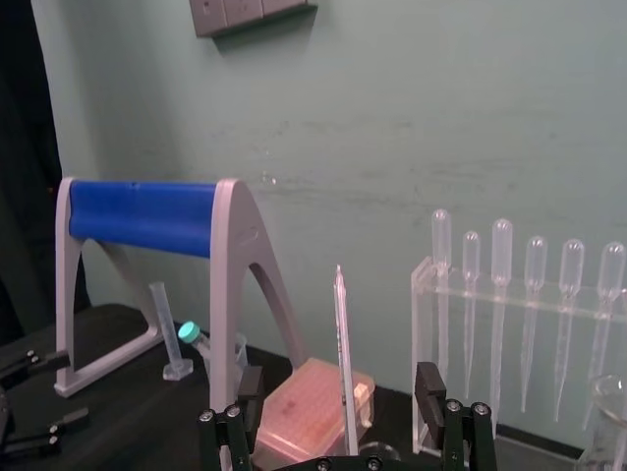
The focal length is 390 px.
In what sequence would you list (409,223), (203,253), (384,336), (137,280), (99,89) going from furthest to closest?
(99,89) > (384,336) > (409,223) > (137,280) > (203,253)

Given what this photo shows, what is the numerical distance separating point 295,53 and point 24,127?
0.584 metres

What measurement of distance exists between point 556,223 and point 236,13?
62.4 centimetres

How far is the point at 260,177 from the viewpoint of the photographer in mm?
819

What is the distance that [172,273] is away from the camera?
109.2 centimetres

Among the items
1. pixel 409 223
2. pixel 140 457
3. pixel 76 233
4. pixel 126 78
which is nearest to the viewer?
pixel 140 457

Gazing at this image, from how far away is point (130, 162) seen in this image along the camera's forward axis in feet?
3.460

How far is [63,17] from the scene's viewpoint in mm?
1008

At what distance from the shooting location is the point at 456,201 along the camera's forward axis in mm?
609

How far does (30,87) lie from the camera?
38.15 inches

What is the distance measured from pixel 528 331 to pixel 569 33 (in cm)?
39.2

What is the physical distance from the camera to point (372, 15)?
594 millimetres

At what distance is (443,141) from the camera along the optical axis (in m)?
0.593

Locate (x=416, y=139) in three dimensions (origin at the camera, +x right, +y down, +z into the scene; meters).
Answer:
(0.163, -0.153, 0.615)

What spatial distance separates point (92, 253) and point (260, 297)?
67.0 cm

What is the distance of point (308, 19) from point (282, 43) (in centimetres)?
6.5

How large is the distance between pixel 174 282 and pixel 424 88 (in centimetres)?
84.1

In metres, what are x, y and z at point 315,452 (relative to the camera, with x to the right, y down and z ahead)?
(0.002, 0.185, 0.324)

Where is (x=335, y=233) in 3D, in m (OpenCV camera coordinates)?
(0.043, -0.004, 0.757)

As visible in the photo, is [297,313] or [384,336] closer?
[384,336]

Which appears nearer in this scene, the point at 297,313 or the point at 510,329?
the point at 510,329

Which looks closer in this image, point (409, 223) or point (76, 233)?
point (76, 233)

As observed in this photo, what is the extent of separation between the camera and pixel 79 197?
47.8 centimetres
